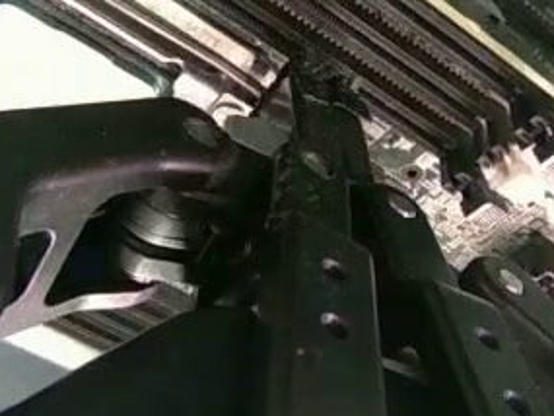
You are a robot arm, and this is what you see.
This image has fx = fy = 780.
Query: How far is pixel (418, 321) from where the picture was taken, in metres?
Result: 0.097 m
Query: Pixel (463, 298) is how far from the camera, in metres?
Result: 0.099 m
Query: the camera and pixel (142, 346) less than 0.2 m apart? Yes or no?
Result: yes
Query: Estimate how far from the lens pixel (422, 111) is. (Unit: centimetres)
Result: 16.5 cm
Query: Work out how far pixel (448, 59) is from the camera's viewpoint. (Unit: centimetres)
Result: 15.5 cm
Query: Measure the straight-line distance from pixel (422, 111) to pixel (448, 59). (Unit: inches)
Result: 0.6 in
